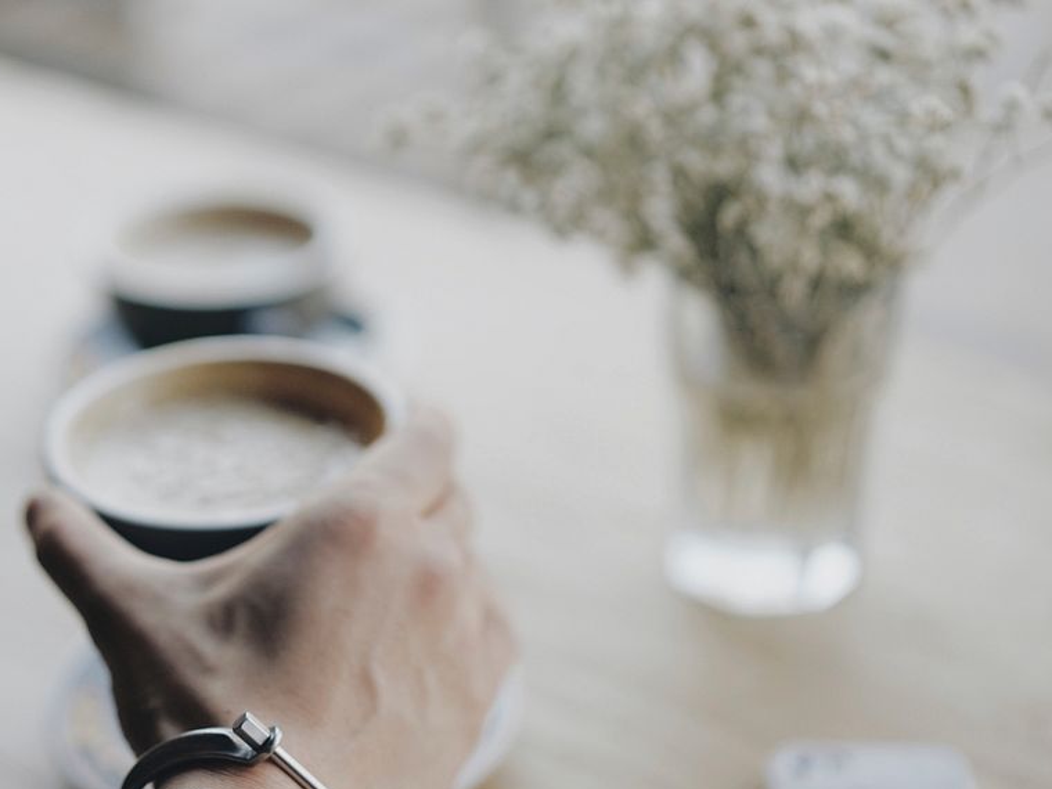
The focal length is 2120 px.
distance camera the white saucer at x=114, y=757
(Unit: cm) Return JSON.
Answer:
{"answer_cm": 63.8}
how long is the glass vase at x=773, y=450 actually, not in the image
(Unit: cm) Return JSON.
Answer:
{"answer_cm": 9.7}
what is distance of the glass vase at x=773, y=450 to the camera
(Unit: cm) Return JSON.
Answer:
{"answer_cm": 68.0}
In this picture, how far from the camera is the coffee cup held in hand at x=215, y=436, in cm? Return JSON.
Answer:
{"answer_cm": 66.9}
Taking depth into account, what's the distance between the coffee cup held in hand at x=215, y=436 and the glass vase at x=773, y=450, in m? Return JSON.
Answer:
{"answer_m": 0.179}
